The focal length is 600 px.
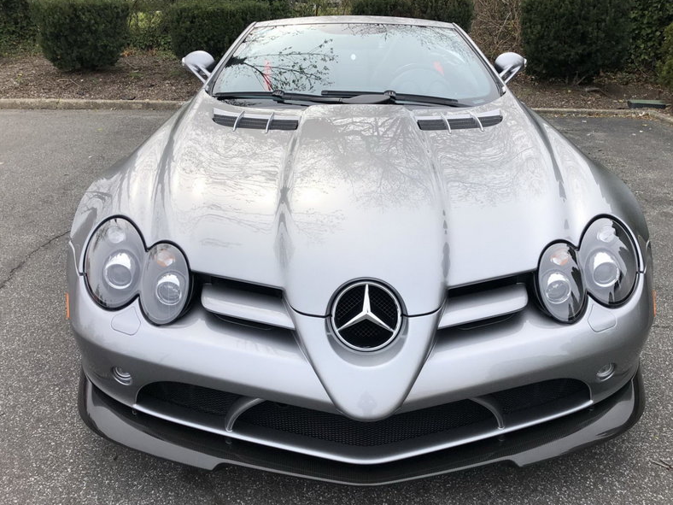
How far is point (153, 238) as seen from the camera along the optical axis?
190 centimetres

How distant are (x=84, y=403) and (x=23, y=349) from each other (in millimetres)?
1028

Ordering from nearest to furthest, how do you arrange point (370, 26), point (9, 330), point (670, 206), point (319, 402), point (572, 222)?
point (319, 402), point (572, 222), point (9, 330), point (370, 26), point (670, 206)

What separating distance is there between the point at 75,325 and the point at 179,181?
60 cm

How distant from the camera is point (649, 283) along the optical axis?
189cm

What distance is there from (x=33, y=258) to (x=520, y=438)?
3127mm

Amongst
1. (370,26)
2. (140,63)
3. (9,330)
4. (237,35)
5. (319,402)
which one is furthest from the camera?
(140,63)

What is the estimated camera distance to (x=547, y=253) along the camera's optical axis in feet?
6.02

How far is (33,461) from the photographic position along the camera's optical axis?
83.2 inches

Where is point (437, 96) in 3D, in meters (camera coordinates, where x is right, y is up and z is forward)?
(0.50, 0.76, 2.93)

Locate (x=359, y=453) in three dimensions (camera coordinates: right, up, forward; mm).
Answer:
(68, -574, 1714)

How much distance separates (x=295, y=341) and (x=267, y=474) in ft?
2.02

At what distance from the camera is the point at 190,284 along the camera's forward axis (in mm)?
1797

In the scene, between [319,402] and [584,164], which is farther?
[584,164]

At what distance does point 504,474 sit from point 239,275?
1.12m

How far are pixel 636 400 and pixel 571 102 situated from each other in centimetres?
754

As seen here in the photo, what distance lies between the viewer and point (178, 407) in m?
1.81

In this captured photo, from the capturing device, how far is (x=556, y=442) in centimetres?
177

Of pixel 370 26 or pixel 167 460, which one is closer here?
pixel 167 460

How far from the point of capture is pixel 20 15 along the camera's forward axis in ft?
39.2

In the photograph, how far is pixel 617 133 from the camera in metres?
7.06

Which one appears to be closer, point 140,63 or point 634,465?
point 634,465

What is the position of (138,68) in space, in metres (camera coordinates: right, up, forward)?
(-3.38, 3.14, 10.41)
